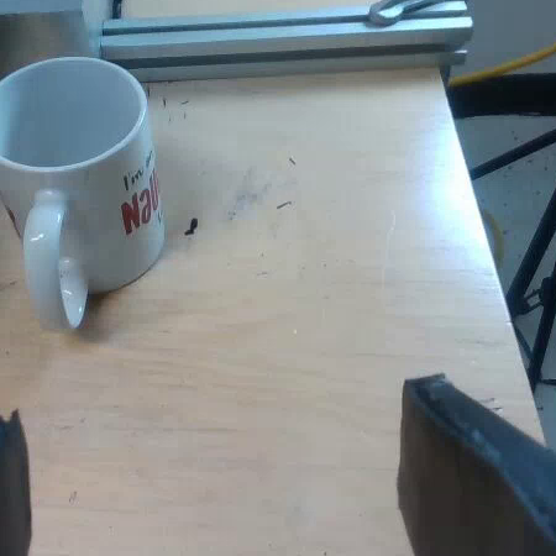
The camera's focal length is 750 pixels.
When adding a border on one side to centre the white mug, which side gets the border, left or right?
left
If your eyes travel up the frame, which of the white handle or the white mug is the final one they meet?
the white mug
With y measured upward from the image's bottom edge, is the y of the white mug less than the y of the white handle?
no
